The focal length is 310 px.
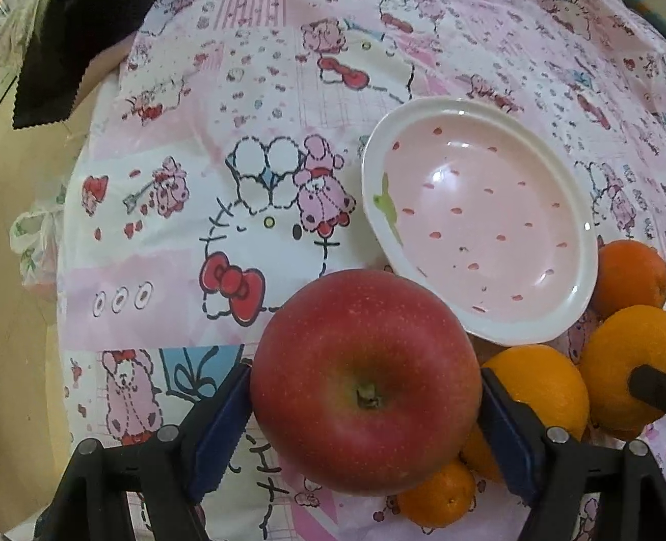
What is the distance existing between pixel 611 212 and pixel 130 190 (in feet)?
1.447

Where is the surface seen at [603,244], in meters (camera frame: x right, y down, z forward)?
(0.258, -0.029, 0.219)

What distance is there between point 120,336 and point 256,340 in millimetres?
91

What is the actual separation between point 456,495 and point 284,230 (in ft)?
0.588

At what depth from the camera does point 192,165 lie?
20.1 centimetres

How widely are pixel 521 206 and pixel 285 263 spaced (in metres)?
0.191

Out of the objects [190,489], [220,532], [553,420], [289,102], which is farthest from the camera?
[289,102]

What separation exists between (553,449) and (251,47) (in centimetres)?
35.0

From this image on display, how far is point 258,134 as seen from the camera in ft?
0.693

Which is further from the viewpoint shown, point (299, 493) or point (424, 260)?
point (424, 260)

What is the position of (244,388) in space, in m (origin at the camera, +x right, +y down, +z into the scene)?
(-0.030, 0.039, 0.096)

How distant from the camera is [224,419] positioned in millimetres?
81

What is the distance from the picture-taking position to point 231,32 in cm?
24.8

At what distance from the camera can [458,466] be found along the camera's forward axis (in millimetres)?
131

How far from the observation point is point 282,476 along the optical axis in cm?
14.5

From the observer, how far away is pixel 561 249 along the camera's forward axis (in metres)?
0.205

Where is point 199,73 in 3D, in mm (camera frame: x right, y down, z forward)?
(-125, -179, 227)

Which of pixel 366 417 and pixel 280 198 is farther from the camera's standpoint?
pixel 280 198

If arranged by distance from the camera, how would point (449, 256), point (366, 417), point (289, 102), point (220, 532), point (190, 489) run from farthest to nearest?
point (289, 102)
point (449, 256)
point (220, 532)
point (366, 417)
point (190, 489)

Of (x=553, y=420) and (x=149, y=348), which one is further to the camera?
(x=149, y=348)

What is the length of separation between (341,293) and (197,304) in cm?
11.3

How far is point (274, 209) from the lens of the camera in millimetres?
196

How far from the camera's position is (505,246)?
8.17 inches
